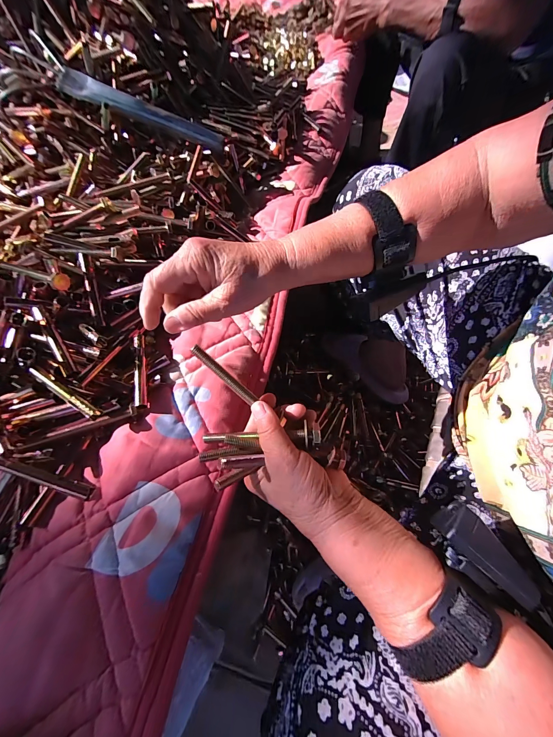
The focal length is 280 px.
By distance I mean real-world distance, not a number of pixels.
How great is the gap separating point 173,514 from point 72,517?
87 mm

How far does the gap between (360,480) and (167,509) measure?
0.43m

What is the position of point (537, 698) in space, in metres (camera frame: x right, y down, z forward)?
(0.145, 0.183, 0.155)

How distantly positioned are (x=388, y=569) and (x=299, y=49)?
99.8 centimetres

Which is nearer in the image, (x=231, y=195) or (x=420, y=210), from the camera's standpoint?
(x=420, y=210)

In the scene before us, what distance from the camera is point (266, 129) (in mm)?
465

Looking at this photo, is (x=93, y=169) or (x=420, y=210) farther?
(x=93, y=169)

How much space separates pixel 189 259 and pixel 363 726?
33.4 centimetres

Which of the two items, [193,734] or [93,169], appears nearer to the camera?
[93,169]

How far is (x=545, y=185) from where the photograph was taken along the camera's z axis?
7.67 inches

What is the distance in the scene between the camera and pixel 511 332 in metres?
0.33

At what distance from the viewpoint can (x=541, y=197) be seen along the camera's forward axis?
0.20 m

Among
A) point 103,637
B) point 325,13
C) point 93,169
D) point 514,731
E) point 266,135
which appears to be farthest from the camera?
point 325,13

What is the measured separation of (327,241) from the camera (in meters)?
0.23

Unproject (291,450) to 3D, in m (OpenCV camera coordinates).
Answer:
(0.012, 0.065, 0.221)

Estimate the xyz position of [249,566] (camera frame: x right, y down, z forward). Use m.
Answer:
(-0.048, 0.356, 0.502)

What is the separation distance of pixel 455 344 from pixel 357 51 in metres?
0.81

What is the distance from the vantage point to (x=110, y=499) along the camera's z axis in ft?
0.80

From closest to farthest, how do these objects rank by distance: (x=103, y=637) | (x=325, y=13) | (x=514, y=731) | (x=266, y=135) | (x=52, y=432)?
(x=514, y=731), (x=103, y=637), (x=52, y=432), (x=266, y=135), (x=325, y=13)

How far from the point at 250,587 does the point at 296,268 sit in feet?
1.88

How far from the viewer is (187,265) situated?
0.677 ft

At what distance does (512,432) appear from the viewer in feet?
0.87

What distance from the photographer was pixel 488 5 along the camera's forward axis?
47.2 cm
